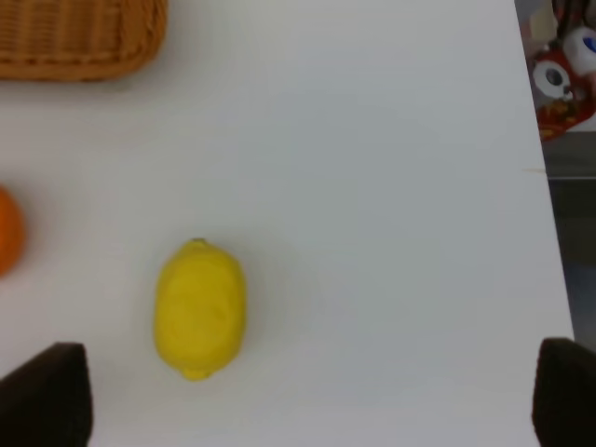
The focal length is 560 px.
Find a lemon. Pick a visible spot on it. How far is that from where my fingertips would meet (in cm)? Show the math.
Where the fingertips would meet: pixel (319, 371), depth: about 12.0 cm
Lemon: pixel (200, 310), depth: about 33.6 cm
Ahead = object depth - fingertip depth = 33.6 - 12.0 = 21.6 cm
Right of the fingertips: about -6.2 cm
Down from the fingertips: about 1.9 cm
Total distance = sqrt(ahead^2 + right^2 + down^2) = sqrt(21.6^2 + (-6.2)^2 + 1.9^2) = 22.6 cm
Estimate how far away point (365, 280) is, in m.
0.422
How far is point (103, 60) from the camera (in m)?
0.364
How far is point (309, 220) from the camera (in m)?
0.428
